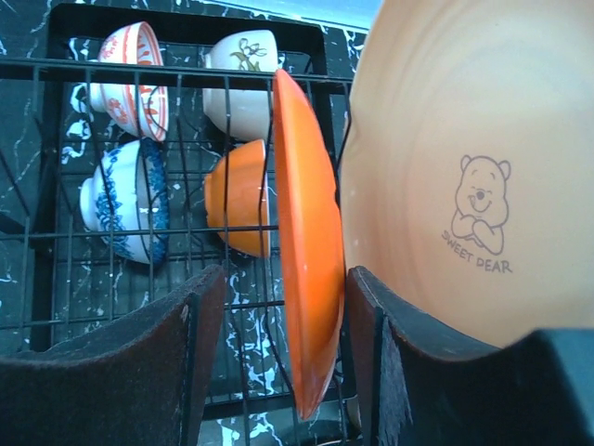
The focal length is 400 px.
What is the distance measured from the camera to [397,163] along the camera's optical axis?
0.209 m

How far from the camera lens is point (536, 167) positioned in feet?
0.430

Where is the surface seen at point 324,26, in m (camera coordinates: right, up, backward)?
(0.038, 0.272, -0.557)

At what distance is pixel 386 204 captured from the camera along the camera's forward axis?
22.2cm

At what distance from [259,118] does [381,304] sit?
32.5cm

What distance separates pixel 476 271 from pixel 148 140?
1.098 feet

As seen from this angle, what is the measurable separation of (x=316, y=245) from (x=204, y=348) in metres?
0.046

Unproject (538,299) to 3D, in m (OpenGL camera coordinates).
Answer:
(0.079, -0.025, -0.129)

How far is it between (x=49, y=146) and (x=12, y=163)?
5.4 centimetres

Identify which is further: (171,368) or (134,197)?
(134,197)

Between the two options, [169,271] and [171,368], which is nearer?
[171,368]

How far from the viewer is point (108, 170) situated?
12.94 inches

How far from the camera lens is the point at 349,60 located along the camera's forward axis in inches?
21.83

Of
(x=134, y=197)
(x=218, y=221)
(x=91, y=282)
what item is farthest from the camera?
(x=91, y=282)

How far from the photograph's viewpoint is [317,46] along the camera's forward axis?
501mm

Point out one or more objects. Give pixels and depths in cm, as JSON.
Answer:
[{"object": "yellow plate", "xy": [514, 167], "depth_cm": 14.0}, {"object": "red-orange plate", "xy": [308, 242], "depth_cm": 12.8}]

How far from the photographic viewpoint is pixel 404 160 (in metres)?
0.204

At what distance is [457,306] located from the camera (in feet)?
0.557
